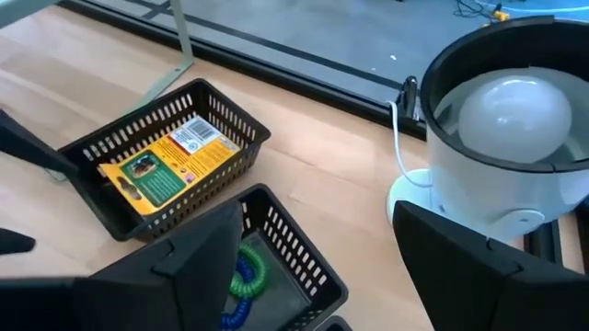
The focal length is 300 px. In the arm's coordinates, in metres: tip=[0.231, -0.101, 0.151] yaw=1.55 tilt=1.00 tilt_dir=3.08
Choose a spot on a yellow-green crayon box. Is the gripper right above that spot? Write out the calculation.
Yellow-green crayon box: at (166, 165)
Where the gripper would land: (294, 308)
Offset right in the image ≈ -0.128 m
Offset up in the image ≈ 0.122 m
Image right, in the arm's axes = (cos(yaw), sin(yaw)) = (cos(1.55), sin(1.55)) = (0.021, 1.000)
Image up, in the arm's axes = (-sin(yaw), cos(yaw)) = (-1.000, 0.021)
Move = offset right × image right + offset up × image up = -0.128 × (0.021, 1.000) + 0.122 × (-1.000, 0.021) = (-0.125, -0.125) m
New position = tip + move = (0.231, -0.101) + (-0.125, -0.125) = (0.106, -0.226) m
Distance to move = √((-0.125)² + (-0.125)²) = 0.177 m
Lined up (within 0.02 m)? 0.177 ≥ 0.02, so no
